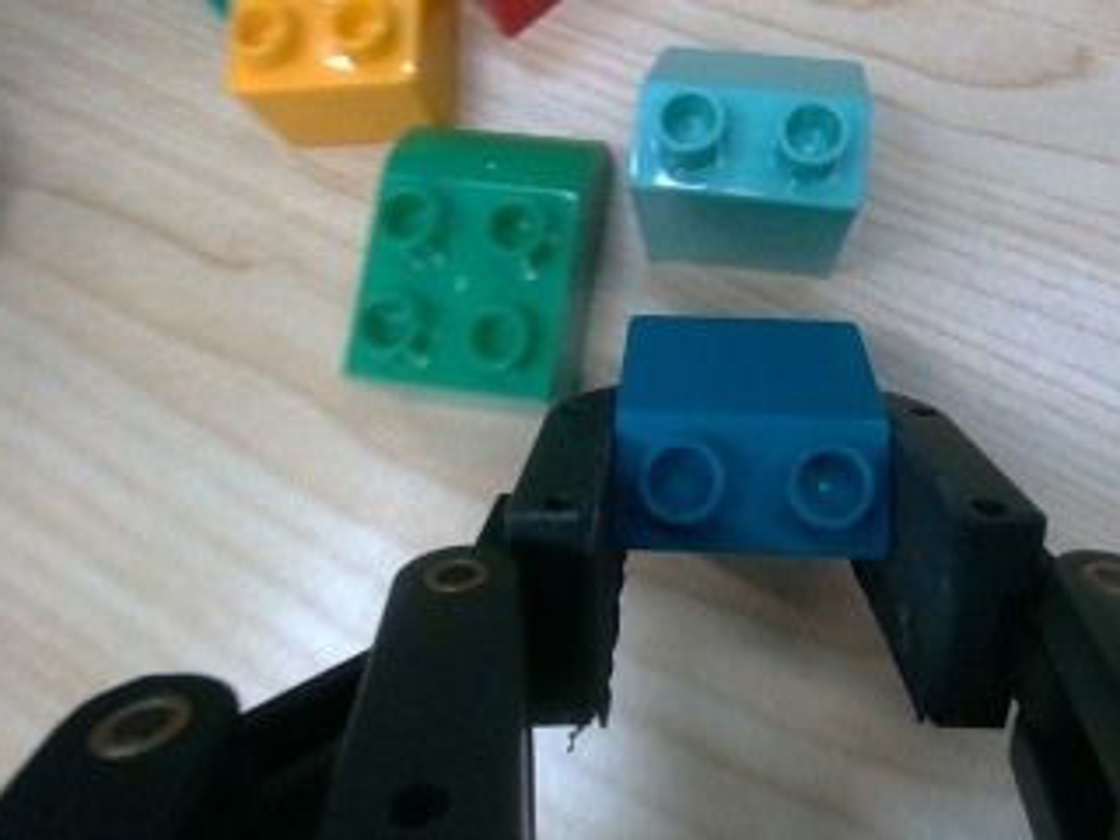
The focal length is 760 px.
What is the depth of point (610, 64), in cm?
13.7
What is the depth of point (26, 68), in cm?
14.6
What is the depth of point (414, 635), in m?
0.063
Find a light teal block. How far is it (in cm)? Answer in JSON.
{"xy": [750, 162], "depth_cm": 10.2}
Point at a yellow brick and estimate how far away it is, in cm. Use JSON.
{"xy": [341, 61], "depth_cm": 12.0}
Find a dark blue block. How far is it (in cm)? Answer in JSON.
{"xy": [750, 449], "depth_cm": 8.3}
